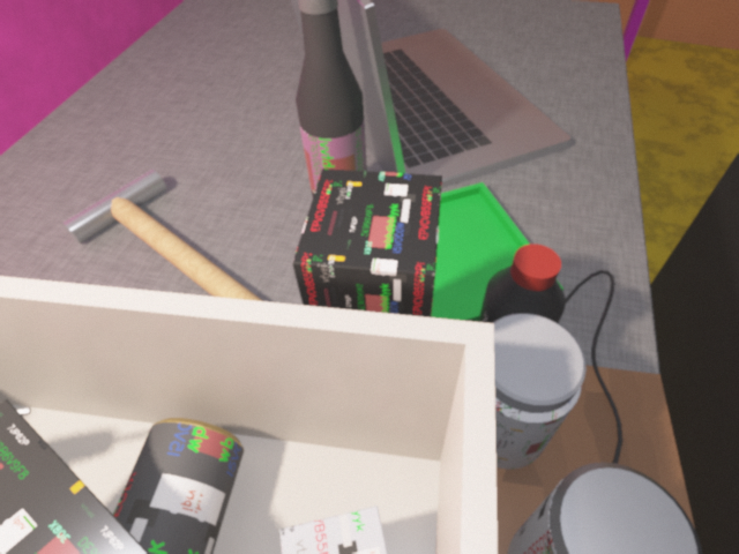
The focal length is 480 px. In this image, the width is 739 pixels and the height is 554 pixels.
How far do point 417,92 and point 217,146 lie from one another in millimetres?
276

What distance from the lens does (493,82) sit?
0.670 metres

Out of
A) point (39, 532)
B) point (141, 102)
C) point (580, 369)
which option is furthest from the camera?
point (141, 102)

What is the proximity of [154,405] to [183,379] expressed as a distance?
6.6cm

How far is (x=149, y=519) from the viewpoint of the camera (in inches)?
11.05

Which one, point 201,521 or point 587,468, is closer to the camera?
point 587,468

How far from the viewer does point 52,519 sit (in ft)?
0.773

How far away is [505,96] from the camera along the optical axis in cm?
64.7

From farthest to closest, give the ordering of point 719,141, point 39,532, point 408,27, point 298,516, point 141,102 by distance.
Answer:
point 719,141, point 408,27, point 141,102, point 298,516, point 39,532

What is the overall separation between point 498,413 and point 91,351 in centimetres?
25.1

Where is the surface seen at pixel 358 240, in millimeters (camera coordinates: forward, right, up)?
(248, -6, 19)

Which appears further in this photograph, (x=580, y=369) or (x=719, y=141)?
(x=719, y=141)

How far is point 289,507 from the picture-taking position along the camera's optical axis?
34.4 cm

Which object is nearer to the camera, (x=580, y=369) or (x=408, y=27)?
(x=580, y=369)

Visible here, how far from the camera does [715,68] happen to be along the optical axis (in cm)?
205.7

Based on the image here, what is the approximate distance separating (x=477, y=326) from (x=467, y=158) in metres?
0.375

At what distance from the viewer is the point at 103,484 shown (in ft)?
1.177

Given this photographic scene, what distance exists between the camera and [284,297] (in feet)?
1.528

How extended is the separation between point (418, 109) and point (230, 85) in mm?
289

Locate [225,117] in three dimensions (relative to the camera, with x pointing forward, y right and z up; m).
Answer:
(0.665, -0.197, 0.219)

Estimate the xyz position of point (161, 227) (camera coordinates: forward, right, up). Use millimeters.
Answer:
(498, -214, 50)

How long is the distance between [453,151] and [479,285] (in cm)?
19.4

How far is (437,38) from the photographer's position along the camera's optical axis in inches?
29.83
